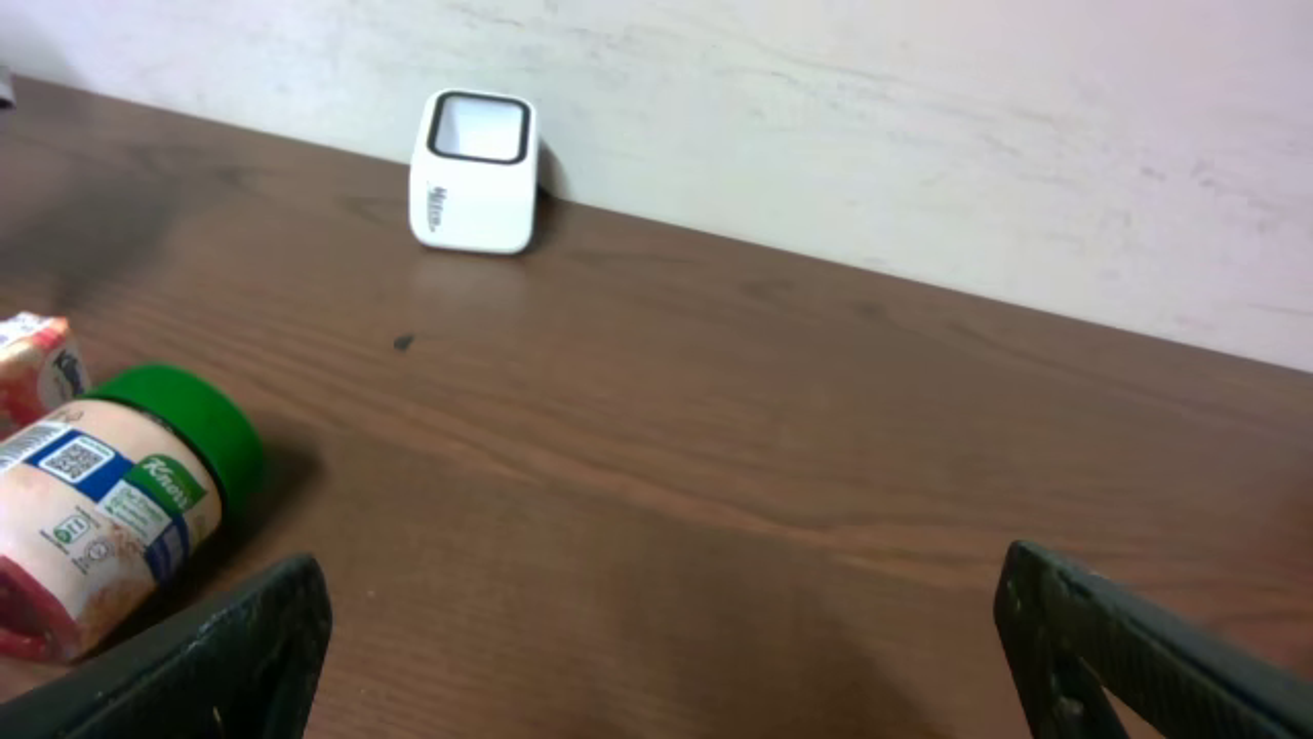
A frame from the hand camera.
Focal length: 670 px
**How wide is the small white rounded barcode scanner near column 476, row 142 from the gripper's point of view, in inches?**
3.4

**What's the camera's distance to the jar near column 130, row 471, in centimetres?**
21.0

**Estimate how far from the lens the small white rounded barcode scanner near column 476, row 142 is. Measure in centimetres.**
49.3

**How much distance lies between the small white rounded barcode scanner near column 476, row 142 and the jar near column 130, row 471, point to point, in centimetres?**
34.8

